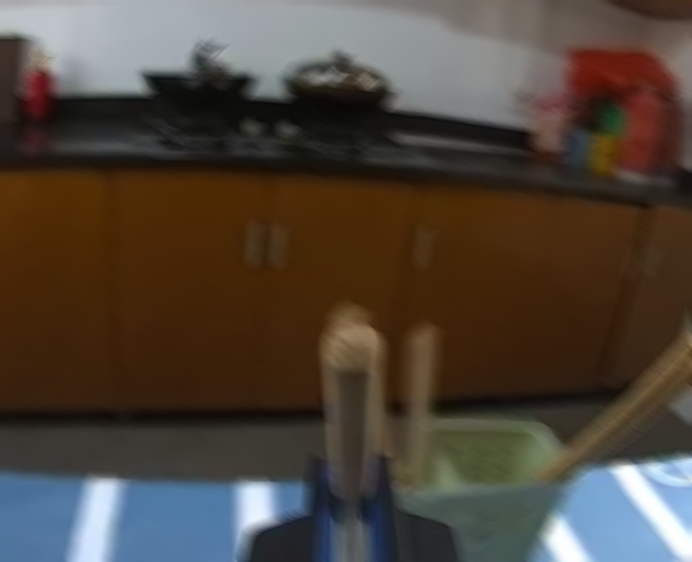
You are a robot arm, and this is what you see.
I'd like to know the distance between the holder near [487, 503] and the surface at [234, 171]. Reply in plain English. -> approx 1.19 meters
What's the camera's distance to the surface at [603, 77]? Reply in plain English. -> 1.93 meters.
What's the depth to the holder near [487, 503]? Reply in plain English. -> I'd say 0.32 meters.
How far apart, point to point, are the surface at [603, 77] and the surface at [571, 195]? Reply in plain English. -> Looks like 0.65 meters.
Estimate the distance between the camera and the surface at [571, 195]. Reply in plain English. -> Its depth is about 1.63 meters.
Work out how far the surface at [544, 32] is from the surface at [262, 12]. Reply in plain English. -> Somewhere around 1.05 meters.
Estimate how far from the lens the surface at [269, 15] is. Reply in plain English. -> Maybe 1.79 meters.
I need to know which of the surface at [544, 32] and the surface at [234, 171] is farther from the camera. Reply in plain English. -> It would be the surface at [544, 32].
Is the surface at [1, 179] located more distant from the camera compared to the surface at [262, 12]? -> no
